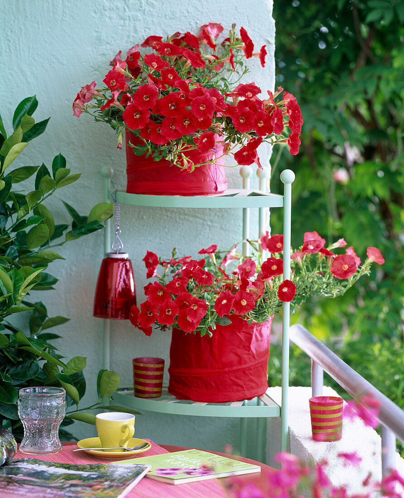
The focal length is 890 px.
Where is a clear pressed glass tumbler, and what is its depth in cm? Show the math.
Pixel: (41, 418)
Edge pixels: (39, 453), (44, 386)
Size in pixels = sqrt((44 - 39)^2 + (453 - 386)^2) = 67 px
Actual size ≈ 11.8 cm
Distance = focal length * actual size / size in pixels = 890 * 11.8 / 67 = 156.7 cm
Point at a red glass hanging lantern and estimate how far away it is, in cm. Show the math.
Pixel: (115, 280)
Edge pixels: (113, 318), (115, 190)
Size in pixels = sqrt((115 - 113)^2 + (318 - 190)^2) = 128 px
Actual size ≈ 26.0 cm
Distance = focal length * actual size / size in pixels = 890 * 26.0 / 128 = 180.8 cm
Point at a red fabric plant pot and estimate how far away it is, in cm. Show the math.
Pixel: (221, 363)
Edge pixels: (170, 377), (269, 349)
Size in pixels = sqrt((269 - 170)^2 + (377 - 349)^2) = 103 px
Actual size ≈ 20.3 cm
Distance = focal length * actual size / size in pixels = 890 * 20.3 / 103 = 175.4 cm
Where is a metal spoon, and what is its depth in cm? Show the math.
Pixel: (113, 447)
Edge pixels: (71, 449), (147, 444)
Size in pixels = sqrt((147 - 71)^2 + (449 - 444)^2) = 76 px
Actual size ≈ 13.4 cm
Distance = focal length * actual size / size in pixels = 890 * 13.4 / 76 = 156.9 cm
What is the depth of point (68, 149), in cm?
191.0
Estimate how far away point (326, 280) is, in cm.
179.9
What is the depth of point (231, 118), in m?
1.631
